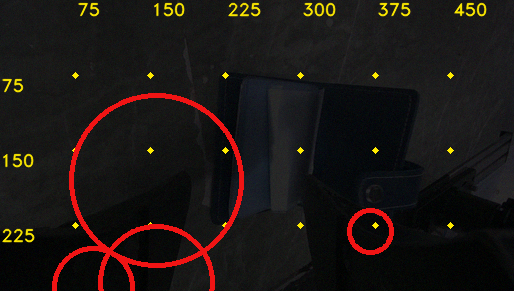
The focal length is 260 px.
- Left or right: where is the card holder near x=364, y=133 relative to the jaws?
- right
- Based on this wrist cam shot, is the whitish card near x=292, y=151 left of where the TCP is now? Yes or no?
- no
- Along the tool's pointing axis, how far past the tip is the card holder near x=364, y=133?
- 25 mm
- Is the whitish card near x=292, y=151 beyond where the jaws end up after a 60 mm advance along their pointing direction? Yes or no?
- no
